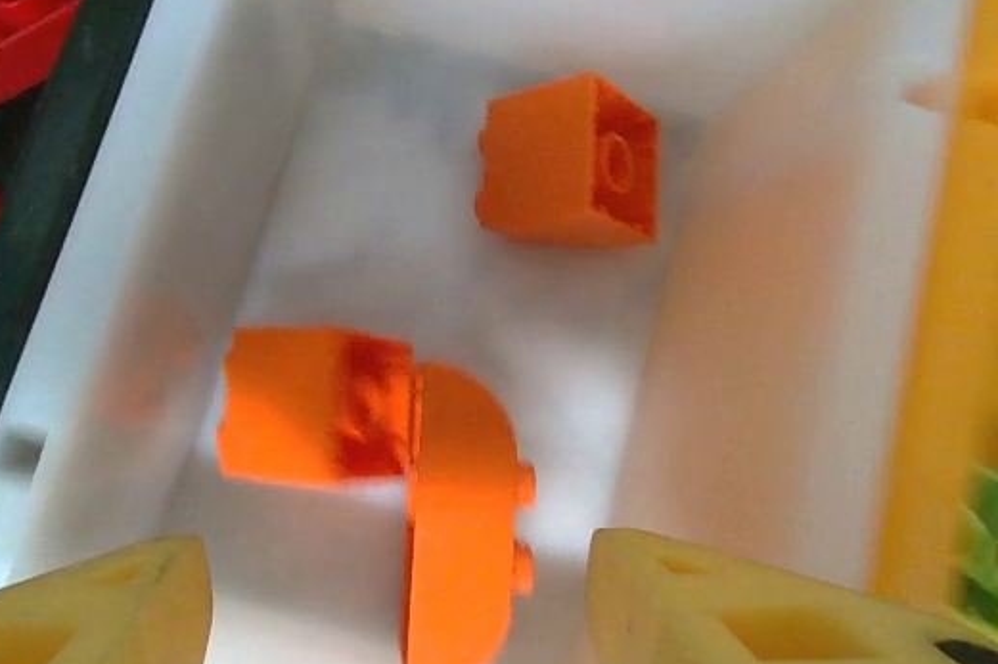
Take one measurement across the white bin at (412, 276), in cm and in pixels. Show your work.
Real size ≈ 11.8 cm
Edge pixels: (75, 217), (901, 363)
Size in pixels = sqrt((901 - 75)^2 + (363 - 217)^2) = 839 px
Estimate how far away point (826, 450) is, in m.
0.101
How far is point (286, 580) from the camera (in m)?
0.172
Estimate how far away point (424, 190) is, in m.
0.185
